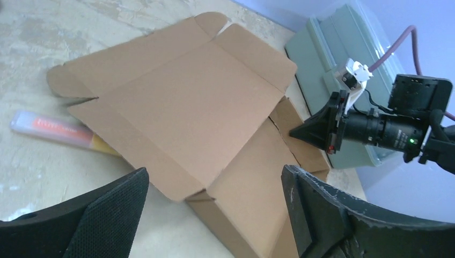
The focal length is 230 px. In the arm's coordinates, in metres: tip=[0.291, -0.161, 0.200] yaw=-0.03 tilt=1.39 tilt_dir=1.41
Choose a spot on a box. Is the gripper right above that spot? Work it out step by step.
Box: pixel (182, 107)
Spot straight below the gripper: (129, 210)
Offset right in the image: about 0.033 m
Offset up in the image: about 0.141 m
Image right, in the arm's axes = (cos(yaw), sin(yaw)) = (cos(-0.03), sin(-0.03)) = (1.000, -0.030)
Image up, in the arm's axes = (-sin(yaw), cos(yaw)) = (0.030, 1.000)
Move = offset right * image right + offset up * image up = 0.033 * (1.000, -0.030) + 0.141 * (0.030, 1.000) = (0.037, 0.140) m
New position = tip + move = (0.291, -0.161) + (0.037, 0.140) = (0.328, -0.021) m
Distance to move = sqrt(0.037^2 + 0.140^2) = 0.145 m
Lined up (within 0.02 m)? 0.145 >= 0.02, so no
